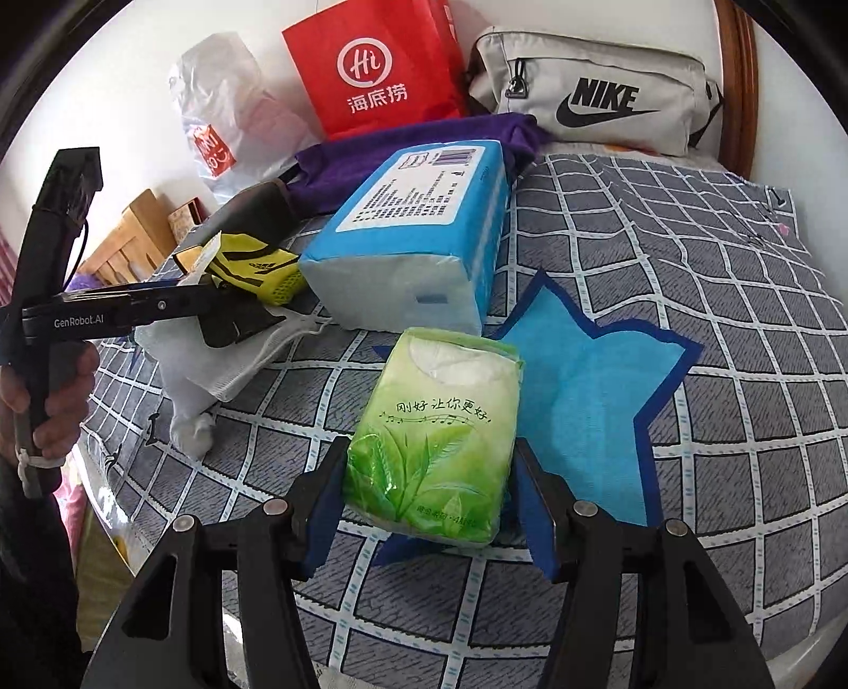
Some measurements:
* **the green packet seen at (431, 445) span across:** 5 cm.
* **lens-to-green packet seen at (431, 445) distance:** 10 cm.
